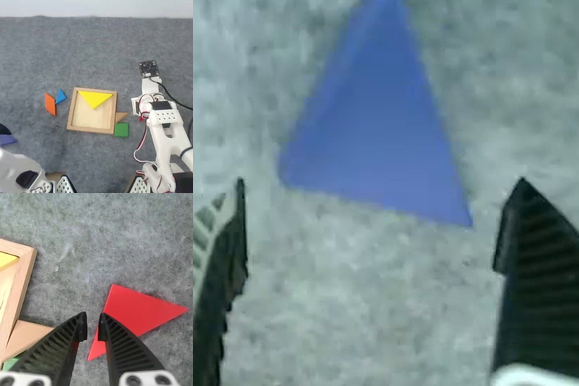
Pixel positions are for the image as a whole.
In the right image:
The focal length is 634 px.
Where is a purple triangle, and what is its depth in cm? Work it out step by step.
Position in the image: (377, 113)
Opposite edges: (287, 139), (432, 93)
Apparent size = sqrt((432 - 287)^2 + (139 - 93)^2) = 152 px
Real size ≈ 3.1 cm
Distance = focal length * real size / apparent size = 634 * 3.1 / 152 = 12.9 cm
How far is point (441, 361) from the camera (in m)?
0.187
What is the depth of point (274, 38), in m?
0.119
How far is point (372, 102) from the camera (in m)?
0.125
